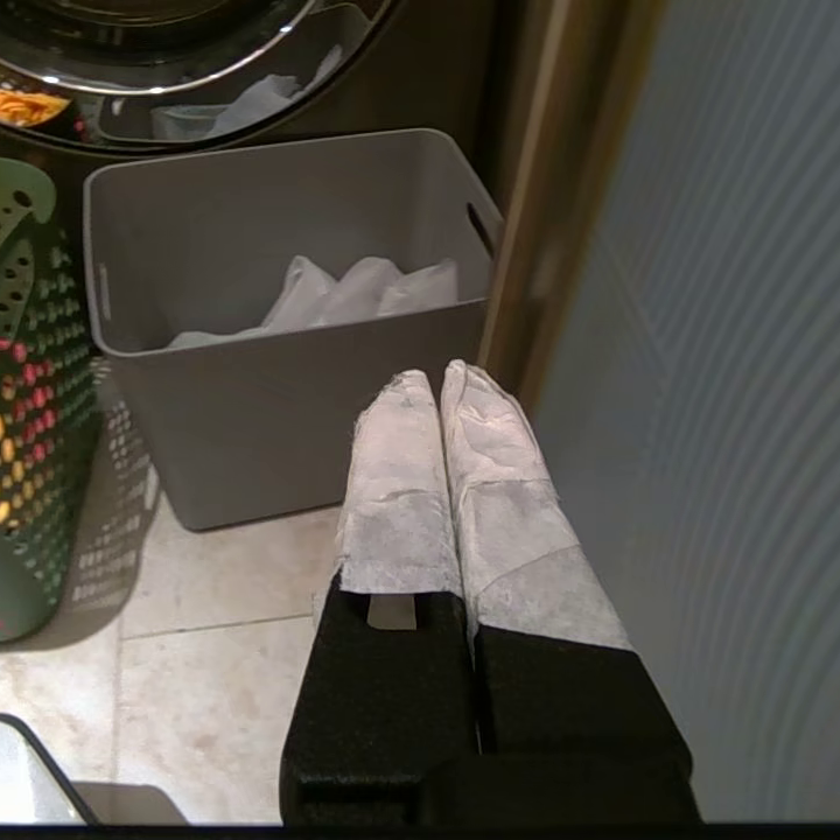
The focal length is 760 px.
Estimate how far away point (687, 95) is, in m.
0.357
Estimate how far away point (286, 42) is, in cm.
67.9
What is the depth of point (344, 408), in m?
0.693
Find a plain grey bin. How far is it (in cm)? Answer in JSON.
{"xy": [203, 219], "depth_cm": 78.9}
